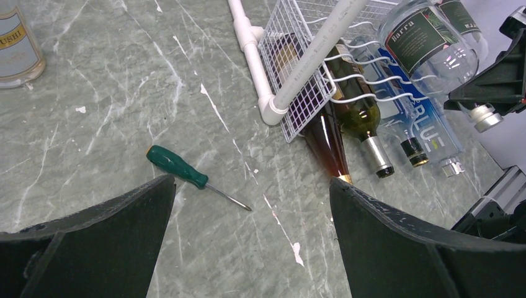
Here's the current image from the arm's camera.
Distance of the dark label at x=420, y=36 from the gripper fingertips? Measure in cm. The dark label at x=420, y=36 lies roughly 41.2 cm from the fingertips.
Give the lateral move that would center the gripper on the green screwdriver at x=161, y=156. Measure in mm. I need to move sideways to line up with the green screwdriver at x=161, y=156, and the move is 126 mm to the left.
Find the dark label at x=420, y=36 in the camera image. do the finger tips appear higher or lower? The finger tips are lower in the camera image.
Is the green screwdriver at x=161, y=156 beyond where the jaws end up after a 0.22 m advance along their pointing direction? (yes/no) No
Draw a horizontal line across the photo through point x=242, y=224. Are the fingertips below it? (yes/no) No.
